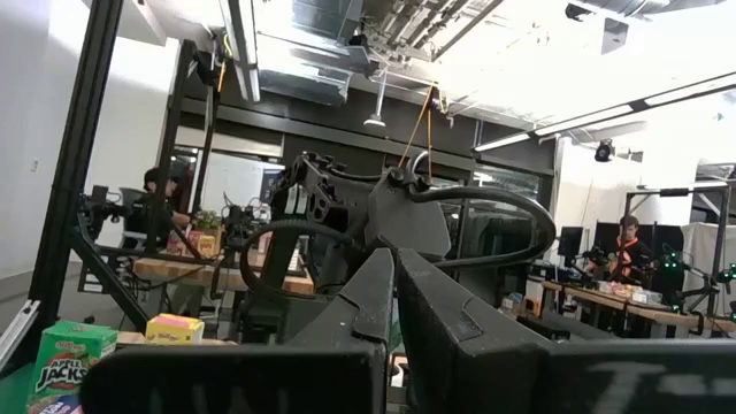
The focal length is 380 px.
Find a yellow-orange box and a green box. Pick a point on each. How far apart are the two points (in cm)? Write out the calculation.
Yellow-orange box: pixel (173, 329), depth ≈ 58.3 cm
Green box: pixel (75, 343), depth ≈ 48.3 cm
Offset across the image ≈ 7.8 cm
Depth offset = 58.3 − 48.3 = 10.0 cm
Total distance = √(offset across the image² + depth offset²) = √(7.8² + 10.0²) = 12.7 cm
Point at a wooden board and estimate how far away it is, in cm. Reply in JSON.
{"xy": [668, 317], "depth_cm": 284.1}
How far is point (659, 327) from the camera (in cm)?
295.3
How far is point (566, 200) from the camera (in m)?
5.082
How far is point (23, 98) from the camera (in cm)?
315.8
